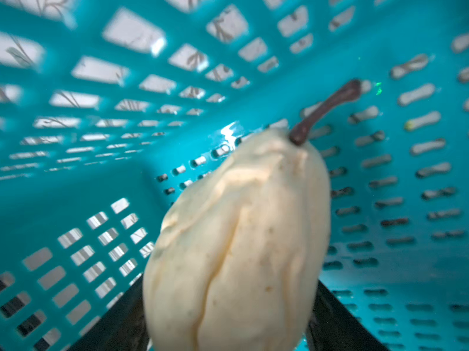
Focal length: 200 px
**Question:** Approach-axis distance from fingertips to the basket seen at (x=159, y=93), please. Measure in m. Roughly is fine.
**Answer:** about 0.01 metres

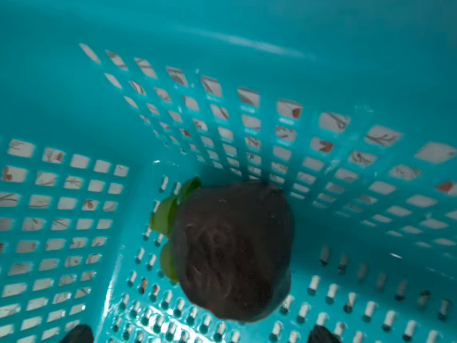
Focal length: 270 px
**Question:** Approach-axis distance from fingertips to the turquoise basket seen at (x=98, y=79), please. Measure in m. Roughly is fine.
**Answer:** about 0.05 metres

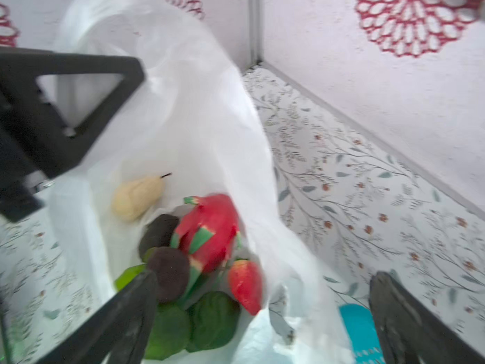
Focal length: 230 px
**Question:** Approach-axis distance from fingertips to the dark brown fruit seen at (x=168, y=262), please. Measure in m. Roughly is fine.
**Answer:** about 0.14 metres

